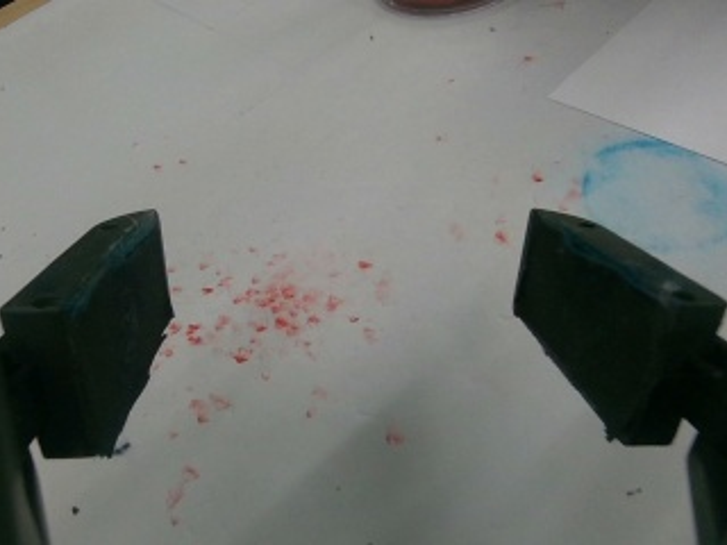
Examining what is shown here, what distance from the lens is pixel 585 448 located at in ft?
0.42

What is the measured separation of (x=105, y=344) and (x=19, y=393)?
0.01 meters

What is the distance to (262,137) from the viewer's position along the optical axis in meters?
0.21

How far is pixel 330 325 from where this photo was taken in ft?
0.51

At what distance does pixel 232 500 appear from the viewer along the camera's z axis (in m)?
0.13

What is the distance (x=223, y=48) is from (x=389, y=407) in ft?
0.70

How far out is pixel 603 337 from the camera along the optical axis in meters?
0.09

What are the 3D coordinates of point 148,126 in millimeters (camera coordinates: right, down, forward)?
(-104, -71, 227)

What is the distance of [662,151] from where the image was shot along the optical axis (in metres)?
0.18

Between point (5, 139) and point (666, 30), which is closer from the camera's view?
point (666, 30)

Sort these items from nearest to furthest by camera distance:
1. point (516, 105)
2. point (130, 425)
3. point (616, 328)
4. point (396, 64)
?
point (616, 328) → point (130, 425) → point (516, 105) → point (396, 64)

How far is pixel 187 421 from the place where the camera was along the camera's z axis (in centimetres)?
14.1

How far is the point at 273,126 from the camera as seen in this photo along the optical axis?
214 mm

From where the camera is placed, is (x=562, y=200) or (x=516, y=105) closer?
(x=562, y=200)

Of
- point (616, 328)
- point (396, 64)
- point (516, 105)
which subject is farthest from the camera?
point (396, 64)

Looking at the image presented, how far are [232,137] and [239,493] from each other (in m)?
0.15

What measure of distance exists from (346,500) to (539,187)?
121mm

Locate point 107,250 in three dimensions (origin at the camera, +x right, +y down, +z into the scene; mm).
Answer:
(-44, -4, 81)

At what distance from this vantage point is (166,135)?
8.68 inches

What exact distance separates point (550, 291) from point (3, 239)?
0.21m

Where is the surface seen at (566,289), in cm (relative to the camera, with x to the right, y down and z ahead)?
(3.7, 0.3, 9.5)

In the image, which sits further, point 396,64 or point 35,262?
point 396,64

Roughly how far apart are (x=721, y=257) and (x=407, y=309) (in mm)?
92
